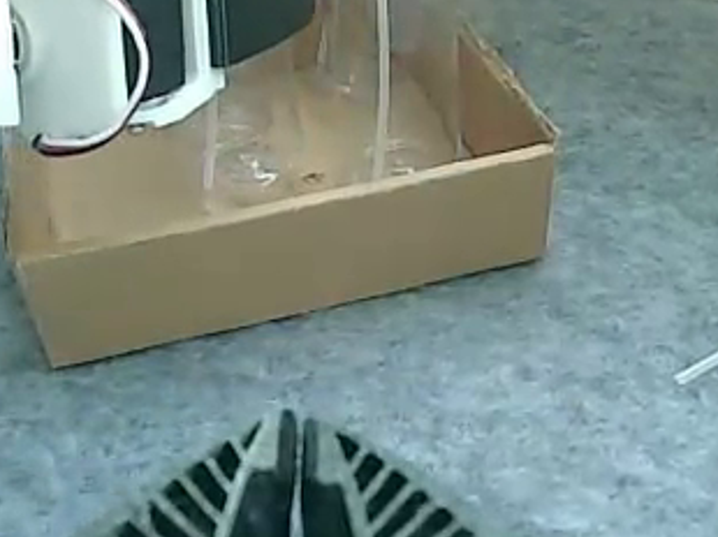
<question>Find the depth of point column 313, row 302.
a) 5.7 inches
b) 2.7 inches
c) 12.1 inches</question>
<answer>c</answer>
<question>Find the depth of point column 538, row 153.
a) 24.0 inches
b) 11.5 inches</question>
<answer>b</answer>
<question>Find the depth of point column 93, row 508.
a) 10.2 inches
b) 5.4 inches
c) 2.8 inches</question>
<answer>a</answer>
